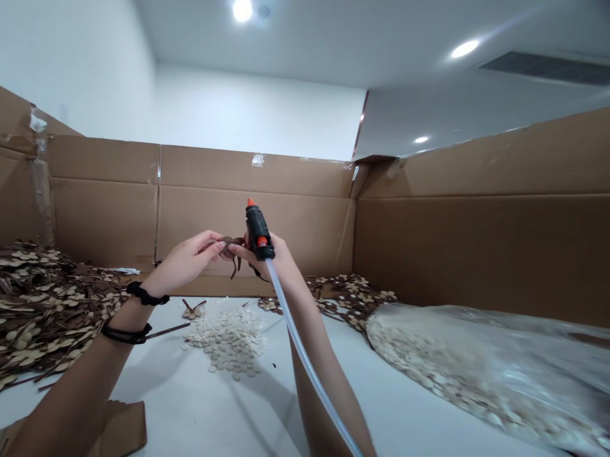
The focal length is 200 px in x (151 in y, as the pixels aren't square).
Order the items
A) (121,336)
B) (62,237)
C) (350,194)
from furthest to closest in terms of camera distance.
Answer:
(350,194), (62,237), (121,336)

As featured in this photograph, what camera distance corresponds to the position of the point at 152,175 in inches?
21.00

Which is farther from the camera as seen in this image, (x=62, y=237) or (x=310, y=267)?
(x=310, y=267)

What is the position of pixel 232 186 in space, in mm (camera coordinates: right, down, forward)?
(-245, -200, 674)

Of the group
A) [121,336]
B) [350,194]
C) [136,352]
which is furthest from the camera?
[350,194]

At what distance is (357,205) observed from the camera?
91.0cm

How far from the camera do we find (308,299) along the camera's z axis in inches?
10.19

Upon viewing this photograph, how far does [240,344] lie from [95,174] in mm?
762

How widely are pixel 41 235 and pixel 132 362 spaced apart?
60.2cm

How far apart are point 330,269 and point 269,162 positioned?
0.622 meters

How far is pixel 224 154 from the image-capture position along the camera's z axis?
2.065ft

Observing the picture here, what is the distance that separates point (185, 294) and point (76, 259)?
451 mm

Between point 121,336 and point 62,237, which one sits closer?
point 121,336

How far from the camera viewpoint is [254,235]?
0.250 meters

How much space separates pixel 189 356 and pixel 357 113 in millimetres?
2675

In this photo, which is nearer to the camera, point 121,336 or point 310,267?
point 121,336

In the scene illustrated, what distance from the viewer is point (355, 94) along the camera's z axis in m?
2.090

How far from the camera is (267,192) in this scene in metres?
0.744

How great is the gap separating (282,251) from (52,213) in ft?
2.555

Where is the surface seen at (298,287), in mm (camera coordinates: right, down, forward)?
(-8, 95, 258)

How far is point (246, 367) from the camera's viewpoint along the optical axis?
345 millimetres

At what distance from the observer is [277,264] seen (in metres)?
0.259

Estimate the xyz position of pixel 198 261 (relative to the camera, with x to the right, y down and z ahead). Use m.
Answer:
(-0.125, 0.055, 0.220)
